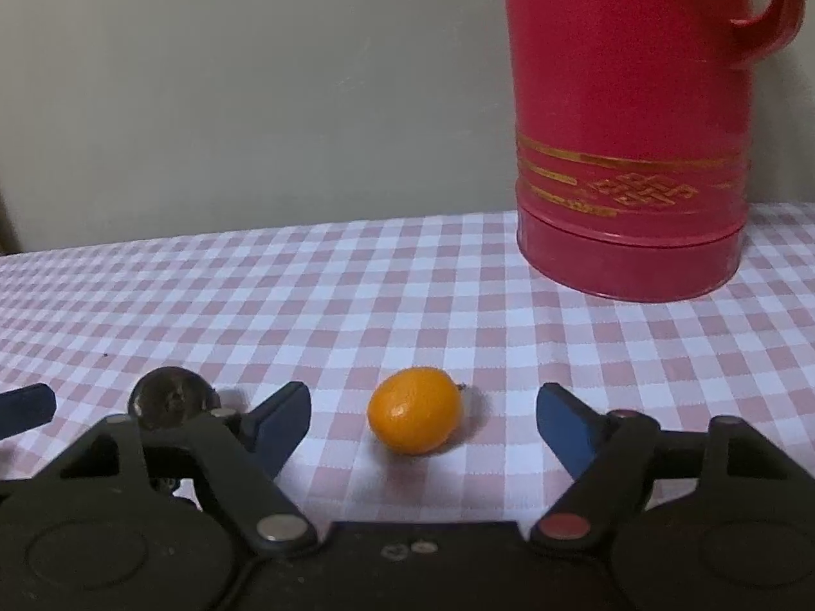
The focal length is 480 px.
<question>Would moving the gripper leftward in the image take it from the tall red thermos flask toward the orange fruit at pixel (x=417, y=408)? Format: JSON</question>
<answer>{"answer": "yes"}</answer>
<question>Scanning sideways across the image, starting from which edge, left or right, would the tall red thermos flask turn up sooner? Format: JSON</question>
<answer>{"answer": "right"}</answer>
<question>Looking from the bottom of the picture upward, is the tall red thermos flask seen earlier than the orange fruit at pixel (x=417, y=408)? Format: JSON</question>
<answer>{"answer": "no"}</answer>
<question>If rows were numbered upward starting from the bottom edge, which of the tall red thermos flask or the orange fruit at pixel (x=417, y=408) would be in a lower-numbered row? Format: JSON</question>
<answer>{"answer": "the orange fruit"}</answer>
